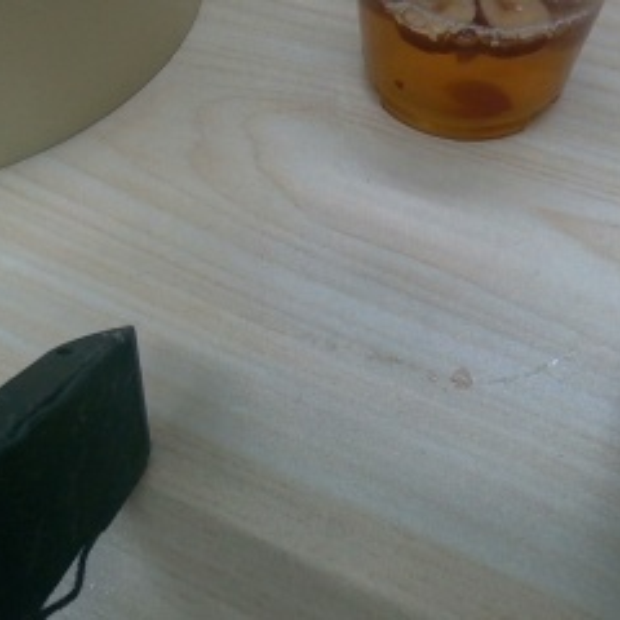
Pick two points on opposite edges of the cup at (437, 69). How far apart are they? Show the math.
Real span ≈ 4.4 cm
Edges: (365, 69), (569, 69)
Apparent span = 569 - 365 = 204 px
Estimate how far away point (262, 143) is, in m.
0.126
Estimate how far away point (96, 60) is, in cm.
12.0
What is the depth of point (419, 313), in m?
0.107
